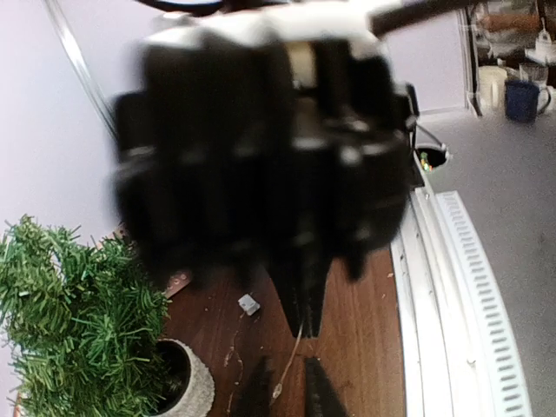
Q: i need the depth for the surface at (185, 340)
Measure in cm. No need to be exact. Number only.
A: 38
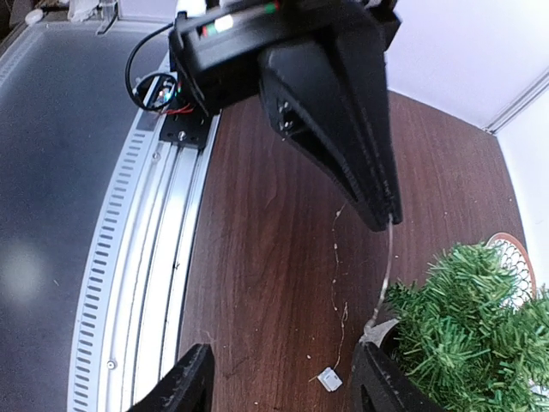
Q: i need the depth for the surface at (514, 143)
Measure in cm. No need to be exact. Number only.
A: 61
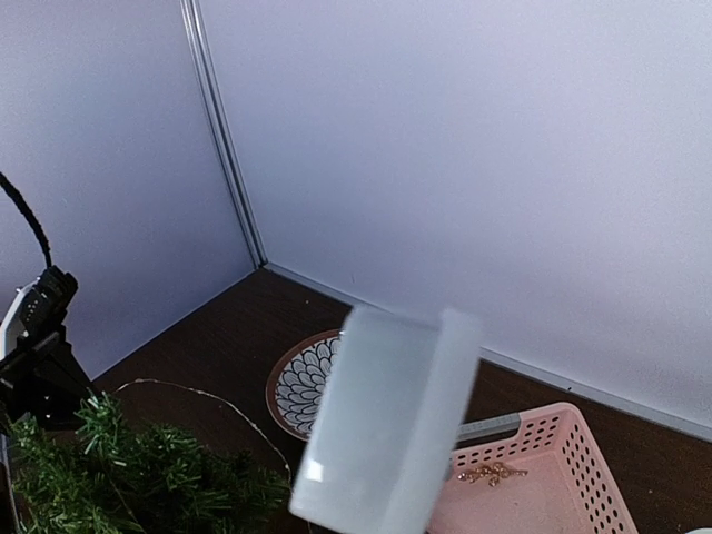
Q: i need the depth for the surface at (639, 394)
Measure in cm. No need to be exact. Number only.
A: 39
